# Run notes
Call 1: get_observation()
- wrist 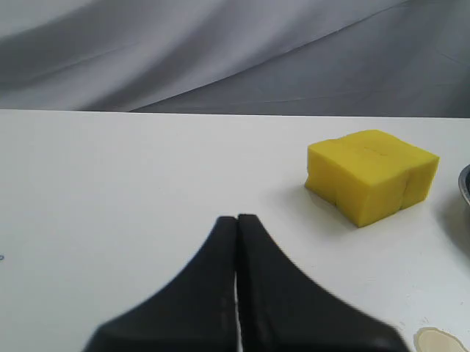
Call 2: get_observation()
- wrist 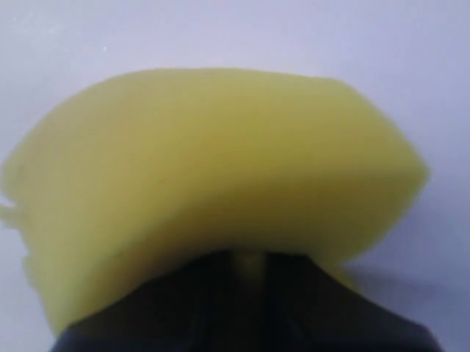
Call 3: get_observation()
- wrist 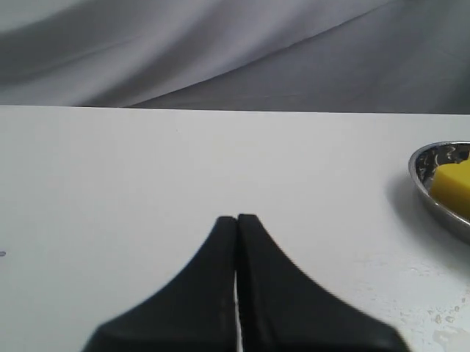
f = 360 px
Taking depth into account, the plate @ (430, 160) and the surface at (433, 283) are 197 mm apart.
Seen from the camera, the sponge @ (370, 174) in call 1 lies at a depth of 393 mm.
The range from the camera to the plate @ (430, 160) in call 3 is 485 mm.
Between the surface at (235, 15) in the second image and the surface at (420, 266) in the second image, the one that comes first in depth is the surface at (235, 15) in the second image.
